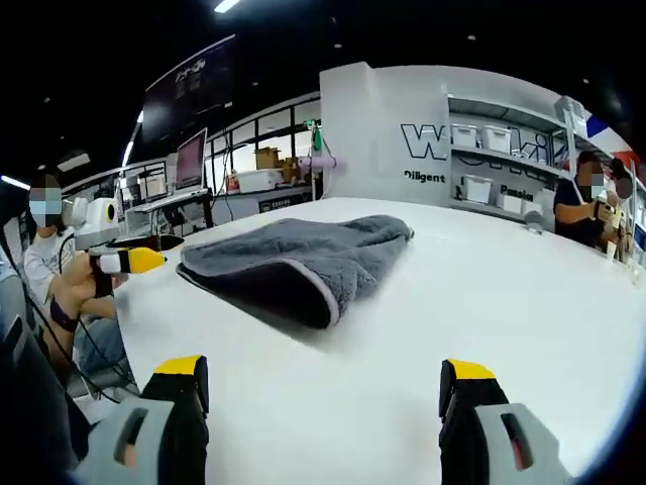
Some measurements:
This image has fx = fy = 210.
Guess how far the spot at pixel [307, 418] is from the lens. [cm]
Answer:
Somewhere near 10.3cm.
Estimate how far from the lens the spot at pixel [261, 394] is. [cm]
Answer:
Maybe 11.8cm.
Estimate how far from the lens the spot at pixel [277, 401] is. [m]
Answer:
About 0.114m.
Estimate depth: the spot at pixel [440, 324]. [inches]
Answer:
It's roughly 6.9in from the lens.
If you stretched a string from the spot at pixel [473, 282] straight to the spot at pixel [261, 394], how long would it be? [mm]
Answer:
approx 283mm
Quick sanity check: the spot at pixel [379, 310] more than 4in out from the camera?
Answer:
Yes.
